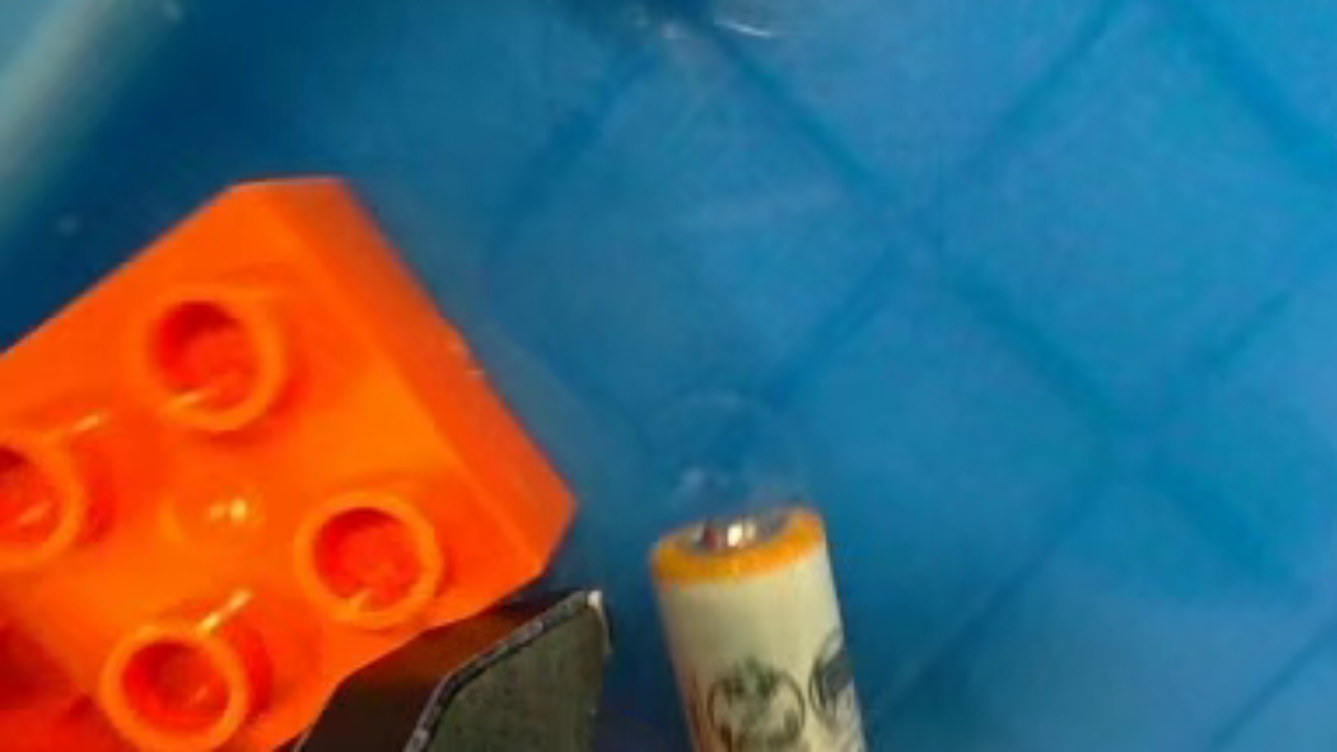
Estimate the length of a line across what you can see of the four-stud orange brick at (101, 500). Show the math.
Physical span ≈ 3.0 cm
Edge pixels: (2, 355), (272, 751)
Apparent span = √((272 - 2)² + (751 - 355)²) = 479 px
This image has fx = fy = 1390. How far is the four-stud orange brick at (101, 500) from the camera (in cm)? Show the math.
Distance = focal length · physical span / apparent span = 1390 · 3.0 / 479 = 8.7 cm
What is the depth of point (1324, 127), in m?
0.12
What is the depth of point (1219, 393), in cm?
12.1
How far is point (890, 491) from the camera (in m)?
0.12
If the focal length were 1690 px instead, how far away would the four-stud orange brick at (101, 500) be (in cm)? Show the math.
Distance = focal length · physical span / apparent span = 1690 · 3.0 / 479 = 10.6 cm
